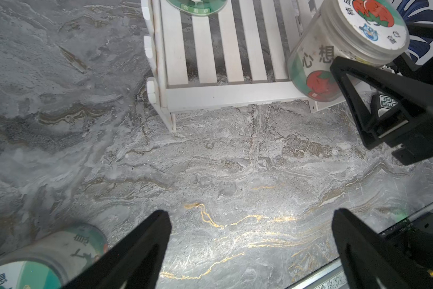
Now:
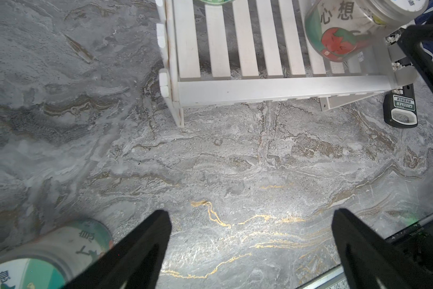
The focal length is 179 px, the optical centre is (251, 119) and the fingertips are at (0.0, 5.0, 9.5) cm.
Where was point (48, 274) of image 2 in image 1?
[43, 276]
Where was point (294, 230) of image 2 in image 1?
[286, 229]
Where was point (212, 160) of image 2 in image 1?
[204, 163]
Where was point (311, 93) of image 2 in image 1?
[295, 96]
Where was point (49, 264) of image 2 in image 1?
[45, 266]
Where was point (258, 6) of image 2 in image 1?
[242, 16]
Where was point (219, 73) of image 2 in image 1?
[206, 79]
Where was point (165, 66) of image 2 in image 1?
[154, 74]
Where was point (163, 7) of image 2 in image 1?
[151, 20]
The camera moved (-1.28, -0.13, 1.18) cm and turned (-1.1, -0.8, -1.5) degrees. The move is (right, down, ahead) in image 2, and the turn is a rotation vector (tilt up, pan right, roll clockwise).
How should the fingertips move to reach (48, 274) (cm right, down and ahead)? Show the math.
In image 1: (43, 276)
Lens distortion: small
With the camera's turn undone = (43, 276) rotated by (1.1, 0.8, 1.5) degrees = (48, 262)
Shift in y = 262 - 274 = -12 px
Pixels from centre = 262 - 119 = 143 px
Depth = (focal length · move down - pixels from centre · move ahead) / shift = (179 · (-0.13) - 143 · 1.18) / (-12) = (-23.27 - 168.74) / (-12) = -192.01 / (-12) = 16.0 cm
Right of the camera ≈ -18.2 cm
Down from the camera ≈ 13.0 cm
Offset = (right, down, depth) - fingertips = (-18.2, 13.0, 16.0) - (0.0, 5.0, 9.5) = (-18.2, 8.0, 6.5) cm
Between the fingers? no
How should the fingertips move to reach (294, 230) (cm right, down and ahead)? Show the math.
In image 1: (286, 229)
Lens distortion: small
With the camera's turn undone = (286, 229) rotated by (1.1, 0.8, 1.5) degrees = (285, 226)
Shift in x = 285 - 294 = -9 px, too small to triangulate
Estimated depth ≈ 31.3 cm
Right of the camera ≈ 7.6 cm
Down from the camera ≈ 18.3 cm
Offset = (right, down, depth) - fingertips = (7.6, 18.3, 31.3) - (0.0, 5.0, 9.5) = (7.6, 13.3, 21.8) cm
Between the fingers? no
